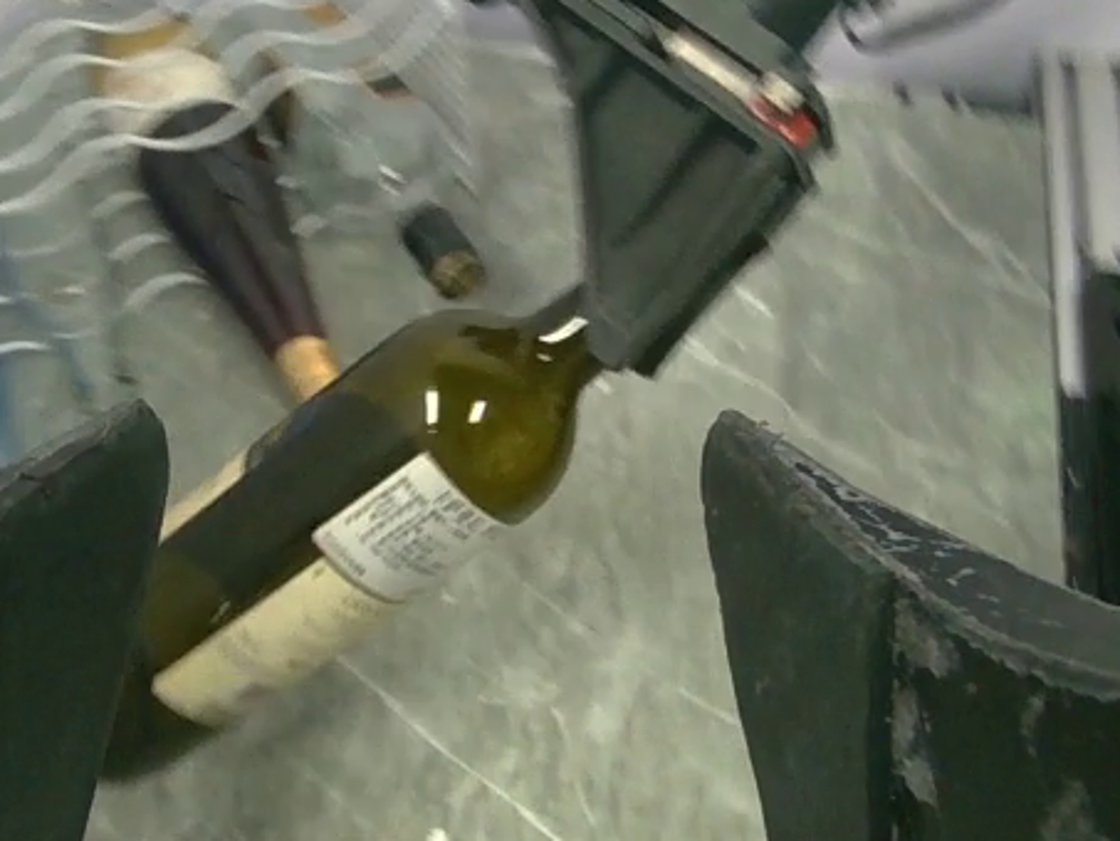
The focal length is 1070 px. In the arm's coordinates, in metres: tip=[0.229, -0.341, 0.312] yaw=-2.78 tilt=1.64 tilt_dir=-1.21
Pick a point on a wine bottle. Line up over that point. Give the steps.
Wine bottle: pixel (211, 186)
Spot straight below the gripper: below the image
Offset right in the image ≈ -0.161 m
Offset up in the image ≈ 0.336 m
Image right, in the arm's axes = (cos(yaw), sin(yaw)) = (cos(-2.78), sin(-2.78)) = (-0.935, -0.354)
Image up, in the arm's axes = (-sin(yaw), cos(yaw)) = (0.354, -0.935)
Move = offset right × image right + offset up × image up = -0.161 × (-0.935, -0.354) + 0.336 × (0.354, -0.935) = (0.269, -0.257) m
Goal = tip + move = (0.229, -0.341) + (0.269, -0.257) = (0.498, -0.598) m
Distance to move = √(0.269² + (-0.257)²) = 0.372 m
Lined up before the move (within 0.02 m)? 0.372 ≥ 0.02, so no
